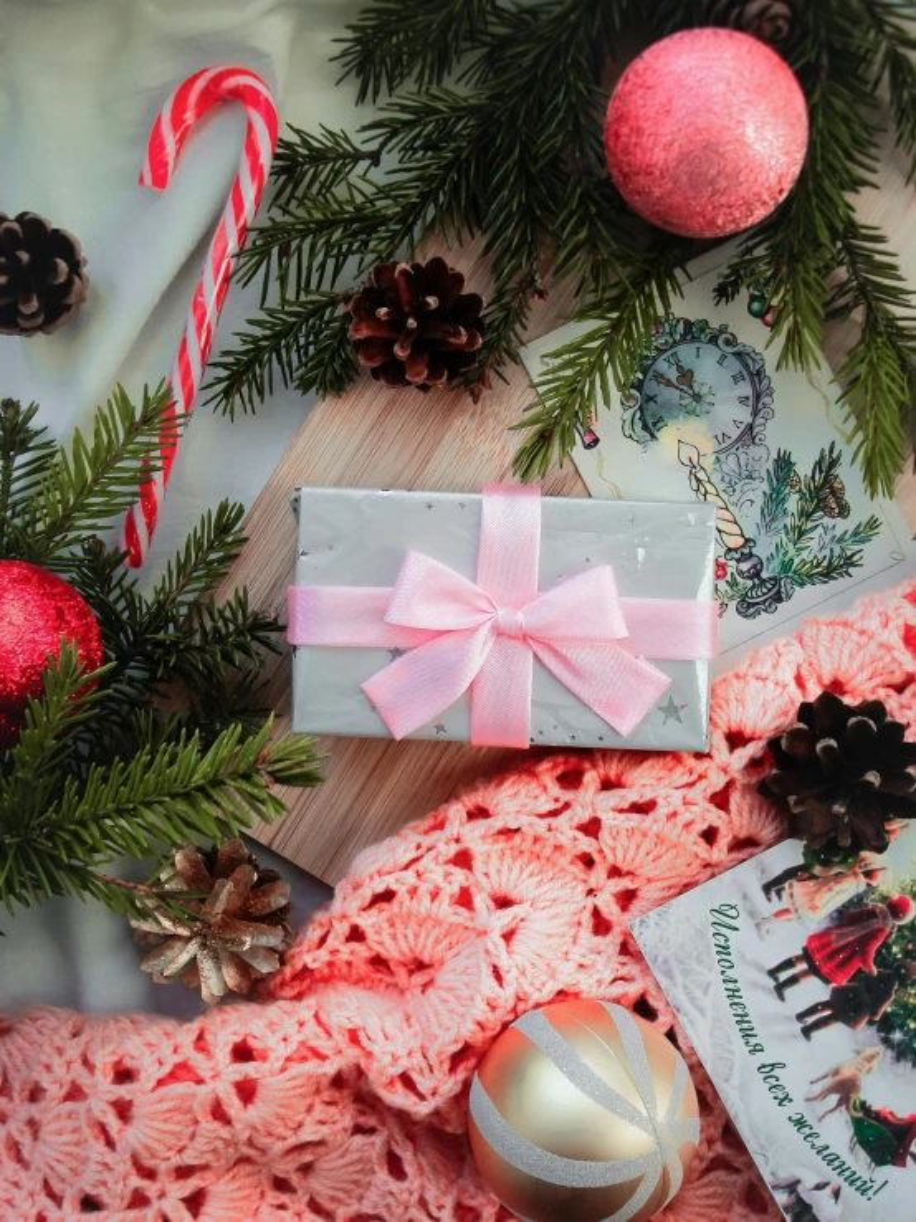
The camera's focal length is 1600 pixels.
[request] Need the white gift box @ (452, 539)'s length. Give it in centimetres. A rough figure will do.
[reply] 12cm.
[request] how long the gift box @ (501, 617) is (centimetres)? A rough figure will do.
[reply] 12cm.
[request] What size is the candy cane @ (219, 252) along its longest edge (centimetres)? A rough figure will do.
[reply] 15cm.
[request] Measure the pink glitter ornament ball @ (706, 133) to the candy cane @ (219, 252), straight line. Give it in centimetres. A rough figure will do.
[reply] 16cm.
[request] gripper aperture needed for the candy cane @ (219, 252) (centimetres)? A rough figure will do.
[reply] 4cm.
